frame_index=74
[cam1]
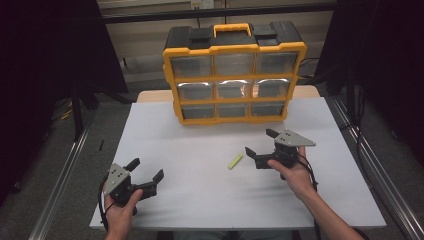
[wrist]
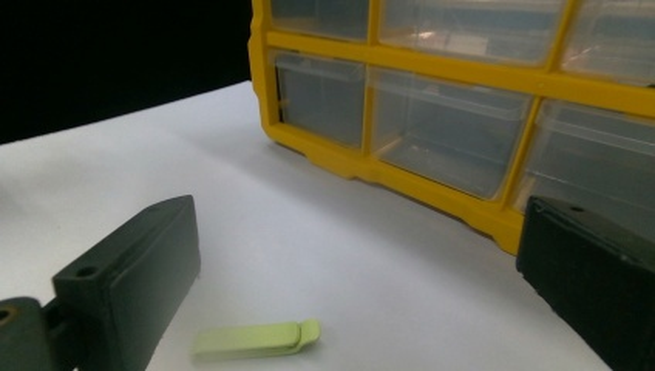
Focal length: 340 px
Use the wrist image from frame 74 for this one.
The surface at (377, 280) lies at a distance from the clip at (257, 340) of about 8.2 centimeters.
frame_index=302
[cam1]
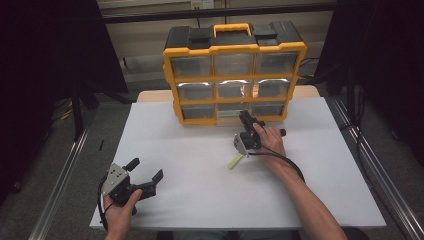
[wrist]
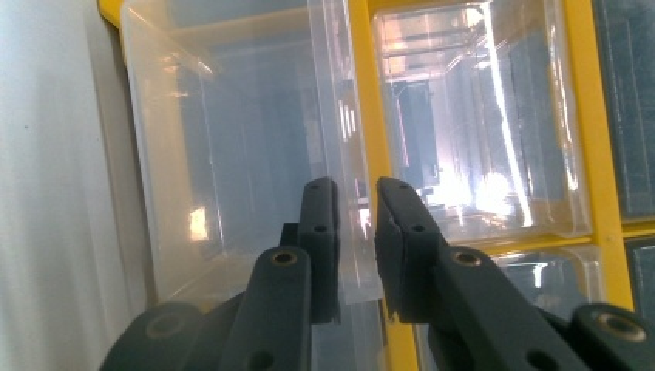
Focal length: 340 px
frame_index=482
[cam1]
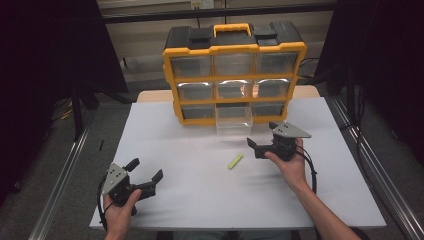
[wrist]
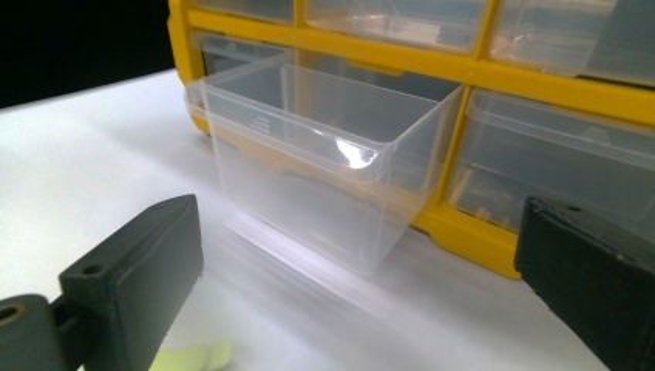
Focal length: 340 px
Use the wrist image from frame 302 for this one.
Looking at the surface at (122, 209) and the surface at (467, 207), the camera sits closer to the surface at (122, 209).
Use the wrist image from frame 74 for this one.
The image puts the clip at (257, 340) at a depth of 17.0 centimeters.
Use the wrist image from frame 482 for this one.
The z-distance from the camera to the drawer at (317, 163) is 13.8 centimeters.
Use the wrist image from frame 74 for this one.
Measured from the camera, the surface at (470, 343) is 17.6 centimeters away.
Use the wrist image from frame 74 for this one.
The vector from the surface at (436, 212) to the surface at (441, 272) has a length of 6.5 centimeters.
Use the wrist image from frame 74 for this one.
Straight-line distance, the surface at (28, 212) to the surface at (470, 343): 34.5 centimeters.
